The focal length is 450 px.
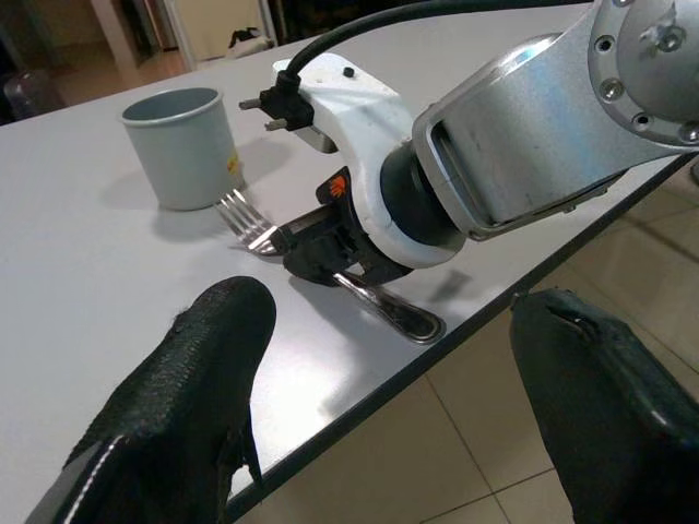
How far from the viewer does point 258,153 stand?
0.45 metres

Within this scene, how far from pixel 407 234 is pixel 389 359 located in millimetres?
84

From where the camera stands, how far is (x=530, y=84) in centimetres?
13.6

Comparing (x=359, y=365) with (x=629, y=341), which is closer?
(x=629, y=341)

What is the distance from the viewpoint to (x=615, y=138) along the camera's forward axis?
13.3 centimetres

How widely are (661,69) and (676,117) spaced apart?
1.4 centimetres

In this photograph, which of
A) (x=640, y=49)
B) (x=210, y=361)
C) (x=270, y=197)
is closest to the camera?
(x=210, y=361)

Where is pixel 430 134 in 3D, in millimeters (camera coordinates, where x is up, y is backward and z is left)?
(45, -158, -26)

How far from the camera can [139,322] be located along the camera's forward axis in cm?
27.8

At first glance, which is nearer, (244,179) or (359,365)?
(359,365)

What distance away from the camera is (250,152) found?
45.0 centimetres

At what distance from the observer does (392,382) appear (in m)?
0.23

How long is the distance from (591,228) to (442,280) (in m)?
0.12

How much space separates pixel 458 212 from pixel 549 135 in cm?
4.0

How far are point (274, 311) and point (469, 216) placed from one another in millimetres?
88

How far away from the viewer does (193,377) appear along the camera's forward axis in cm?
6.5

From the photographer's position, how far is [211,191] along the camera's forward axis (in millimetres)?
368

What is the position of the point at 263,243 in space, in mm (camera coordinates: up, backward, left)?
(14, -327, 68)

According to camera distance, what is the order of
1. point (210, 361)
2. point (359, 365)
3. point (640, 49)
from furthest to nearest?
point (359, 365) → point (640, 49) → point (210, 361)

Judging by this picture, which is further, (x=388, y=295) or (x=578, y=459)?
(x=388, y=295)

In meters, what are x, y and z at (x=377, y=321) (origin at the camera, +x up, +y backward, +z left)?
(-0.034, -0.261, -0.012)

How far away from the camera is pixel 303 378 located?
237 mm

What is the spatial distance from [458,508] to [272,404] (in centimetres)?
73.5
